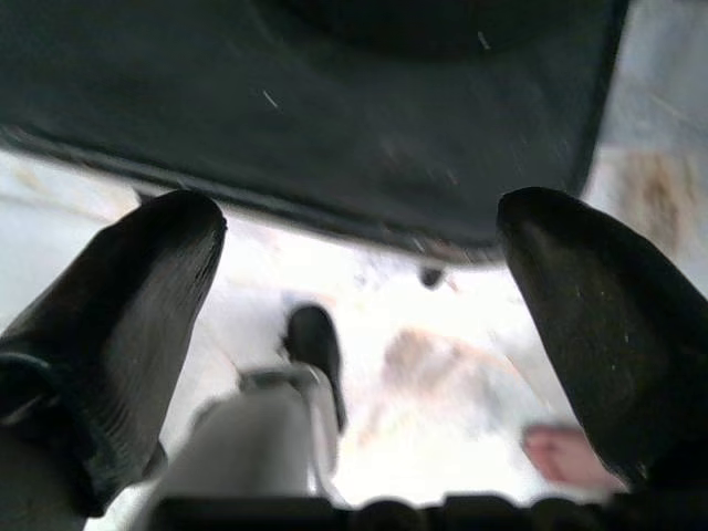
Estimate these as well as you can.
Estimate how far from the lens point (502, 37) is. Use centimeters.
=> Point (502, 37) sits about 23.6 cm away.
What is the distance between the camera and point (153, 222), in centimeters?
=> I'd say 7.9 cm.
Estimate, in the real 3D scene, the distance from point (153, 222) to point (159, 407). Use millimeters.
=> Somewhere around 32 mm.
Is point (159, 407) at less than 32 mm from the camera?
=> no
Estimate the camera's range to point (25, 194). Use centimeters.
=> Maybe 64.2 cm.
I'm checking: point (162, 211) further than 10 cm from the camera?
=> no
